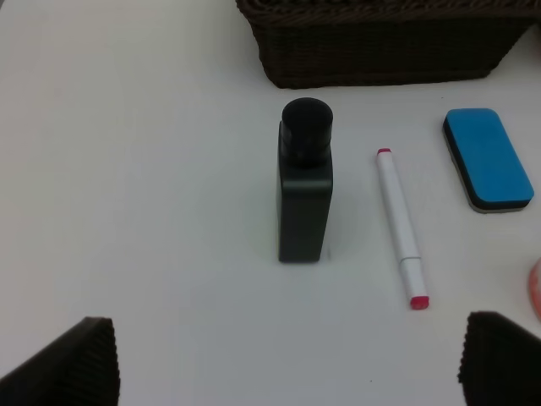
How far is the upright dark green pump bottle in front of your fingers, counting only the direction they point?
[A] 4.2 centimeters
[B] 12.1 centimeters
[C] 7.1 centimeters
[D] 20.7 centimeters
D
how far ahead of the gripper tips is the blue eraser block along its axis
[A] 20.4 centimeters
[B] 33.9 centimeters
B
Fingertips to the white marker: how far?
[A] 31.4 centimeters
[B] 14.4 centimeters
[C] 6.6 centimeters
A
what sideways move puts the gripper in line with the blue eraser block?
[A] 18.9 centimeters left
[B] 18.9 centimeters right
B
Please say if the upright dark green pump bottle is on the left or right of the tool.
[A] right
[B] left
A
